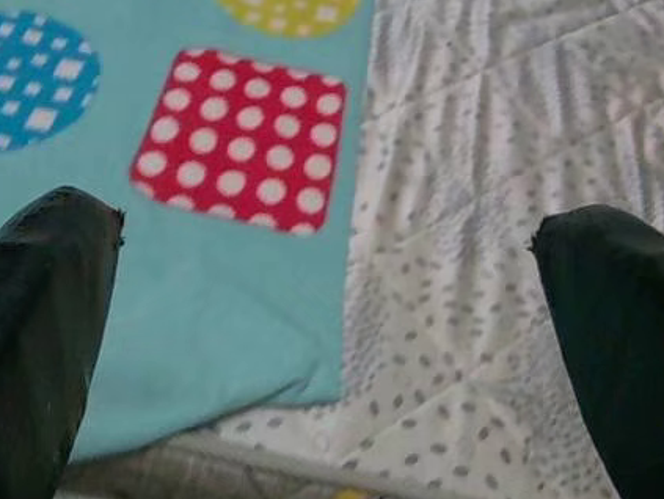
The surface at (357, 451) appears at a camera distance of 37 centimetres.
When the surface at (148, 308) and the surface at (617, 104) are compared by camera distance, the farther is the surface at (617, 104).
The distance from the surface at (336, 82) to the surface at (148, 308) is 23 centimetres.
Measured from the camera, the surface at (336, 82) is 49 centimetres away.
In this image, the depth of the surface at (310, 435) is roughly 36 centimetres.
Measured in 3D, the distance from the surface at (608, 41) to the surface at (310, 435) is 45 centimetres.
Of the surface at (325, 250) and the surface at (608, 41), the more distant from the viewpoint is the surface at (608, 41).
